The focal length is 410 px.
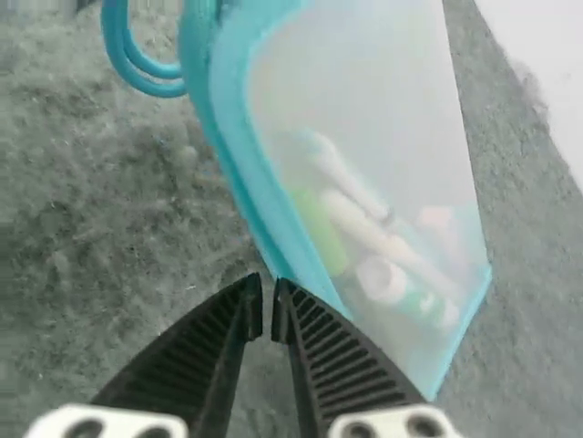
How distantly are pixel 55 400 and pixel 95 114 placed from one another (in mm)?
124

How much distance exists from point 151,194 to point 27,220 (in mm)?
50

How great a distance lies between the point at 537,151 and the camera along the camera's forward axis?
1.237ft

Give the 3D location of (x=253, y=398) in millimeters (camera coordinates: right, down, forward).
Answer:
(-21, 80, 186)

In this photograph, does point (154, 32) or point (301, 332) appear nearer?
point (301, 332)

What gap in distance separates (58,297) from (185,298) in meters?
0.050

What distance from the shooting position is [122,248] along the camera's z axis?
18.1 cm

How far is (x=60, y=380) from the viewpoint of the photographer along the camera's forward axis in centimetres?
15.7

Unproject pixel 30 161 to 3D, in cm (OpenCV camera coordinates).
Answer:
(-11.5, -2.5, 17.7)

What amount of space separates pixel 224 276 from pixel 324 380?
0.383ft

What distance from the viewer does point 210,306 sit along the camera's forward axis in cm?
11.3

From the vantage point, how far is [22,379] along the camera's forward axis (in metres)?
0.153

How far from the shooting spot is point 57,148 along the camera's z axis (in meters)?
0.183

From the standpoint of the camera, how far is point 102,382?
16.3 cm

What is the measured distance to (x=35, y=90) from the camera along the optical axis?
0.611 feet

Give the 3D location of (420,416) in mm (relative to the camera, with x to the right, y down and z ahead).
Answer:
(22, 36, 75)

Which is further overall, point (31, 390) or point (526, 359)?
point (526, 359)

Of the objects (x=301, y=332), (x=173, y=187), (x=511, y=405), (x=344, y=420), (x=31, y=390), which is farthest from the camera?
(x=511, y=405)

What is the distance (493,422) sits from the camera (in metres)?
0.240

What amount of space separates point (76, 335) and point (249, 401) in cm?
7.8

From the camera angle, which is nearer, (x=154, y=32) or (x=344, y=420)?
(x=344, y=420)

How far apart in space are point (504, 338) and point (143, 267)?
0.227 meters

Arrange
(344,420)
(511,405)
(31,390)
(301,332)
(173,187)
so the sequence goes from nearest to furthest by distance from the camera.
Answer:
(344,420), (301,332), (31,390), (173,187), (511,405)
